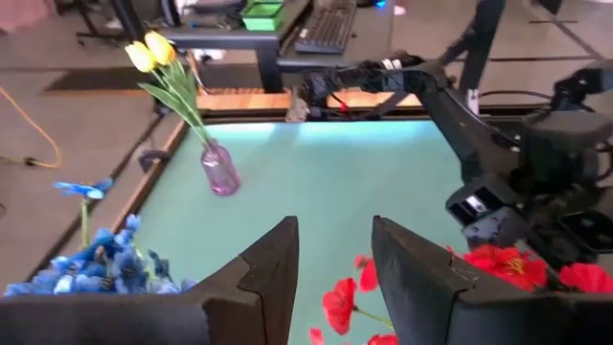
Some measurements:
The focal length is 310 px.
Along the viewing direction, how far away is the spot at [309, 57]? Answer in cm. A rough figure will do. ~101 cm
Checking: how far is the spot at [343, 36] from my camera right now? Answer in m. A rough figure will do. ~1.05 m
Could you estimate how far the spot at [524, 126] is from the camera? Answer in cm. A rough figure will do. ~33 cm
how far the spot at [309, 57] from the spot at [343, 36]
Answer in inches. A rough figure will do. ~6 in
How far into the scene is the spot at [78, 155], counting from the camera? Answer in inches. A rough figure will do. ~90 in
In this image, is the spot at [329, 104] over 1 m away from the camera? no
